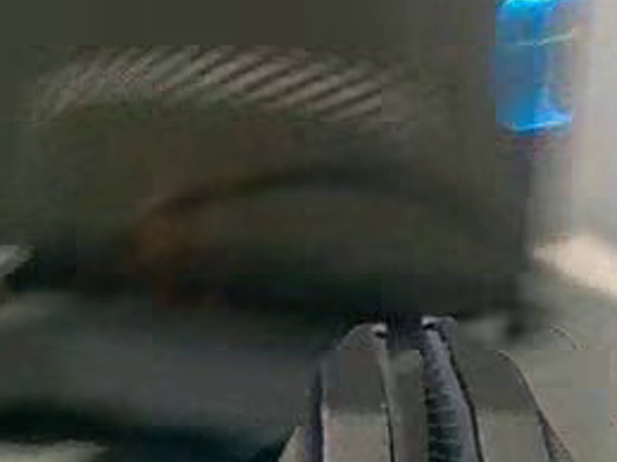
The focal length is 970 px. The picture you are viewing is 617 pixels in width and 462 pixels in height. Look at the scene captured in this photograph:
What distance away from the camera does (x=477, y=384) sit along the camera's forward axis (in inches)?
3.59

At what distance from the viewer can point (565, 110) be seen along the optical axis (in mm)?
656

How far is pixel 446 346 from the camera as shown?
0.098 meters

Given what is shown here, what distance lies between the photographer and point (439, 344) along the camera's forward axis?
0.324ft

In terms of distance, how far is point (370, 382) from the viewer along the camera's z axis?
0.301 ft

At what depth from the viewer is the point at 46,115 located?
656 mm

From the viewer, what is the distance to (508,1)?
0.620m

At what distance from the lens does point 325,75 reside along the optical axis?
605 millimetres

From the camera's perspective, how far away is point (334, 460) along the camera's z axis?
0.083 meters
